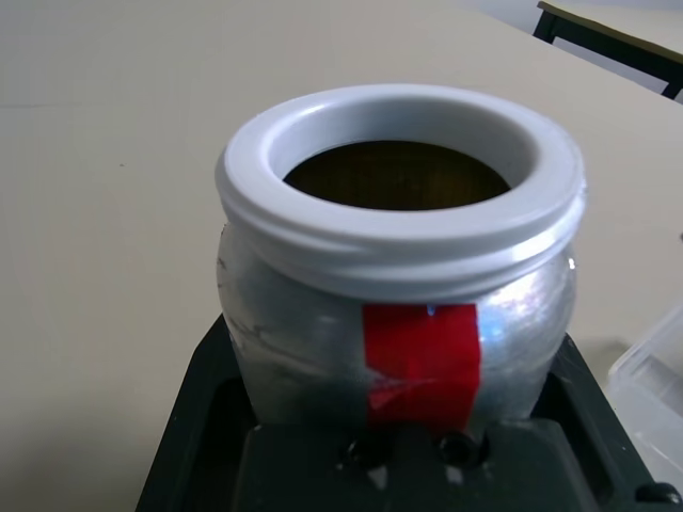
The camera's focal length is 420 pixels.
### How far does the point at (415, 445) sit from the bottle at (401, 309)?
1.9 cm

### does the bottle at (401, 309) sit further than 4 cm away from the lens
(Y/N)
Y

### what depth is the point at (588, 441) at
7.1 cm

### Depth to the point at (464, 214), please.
5.9 cm

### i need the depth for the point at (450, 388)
6.2 cm

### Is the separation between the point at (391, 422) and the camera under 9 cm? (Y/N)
Y

